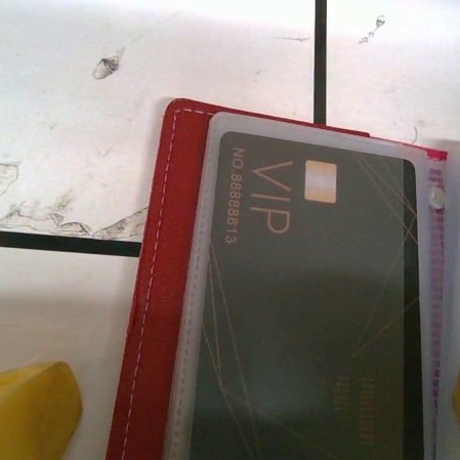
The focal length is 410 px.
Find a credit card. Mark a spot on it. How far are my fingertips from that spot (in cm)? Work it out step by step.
Where the fingertips would meet: pixel (263, 381), depth ≈ 9.4 cm
Credit card: pixel (307, 384), depth ≈ 9.2 cm
Ahead = object depth - fingertip depth = 9.2 - 9.4 = -0.2 cm
Right of the fingertips ≈ 1.0 cm
Down from the fingertips ≈ 0.0 cm
Total distance = √(ahead² + right² + down²) = √((-0.2)² + 1.0² + 0.0²) = 1.0 cm
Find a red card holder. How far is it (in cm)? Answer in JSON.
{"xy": [137, 435], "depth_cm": 8.6}
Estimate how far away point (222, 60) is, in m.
0.120
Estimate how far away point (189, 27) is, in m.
0.121
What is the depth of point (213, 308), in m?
0.093
